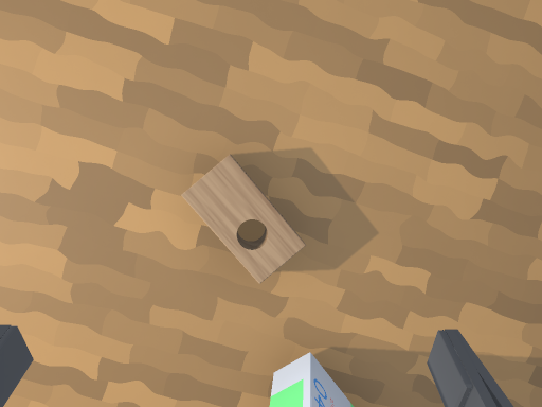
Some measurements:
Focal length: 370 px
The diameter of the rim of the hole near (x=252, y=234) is 1.9 centimeters.
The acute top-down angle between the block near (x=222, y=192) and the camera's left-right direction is 50 deg.
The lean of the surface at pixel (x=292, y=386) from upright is 0 deg.
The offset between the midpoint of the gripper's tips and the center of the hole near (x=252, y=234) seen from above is 1.0 centimeters.
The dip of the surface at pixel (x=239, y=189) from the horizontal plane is 0 deg.
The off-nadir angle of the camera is 9 deg.
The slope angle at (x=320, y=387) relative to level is 77 deg.
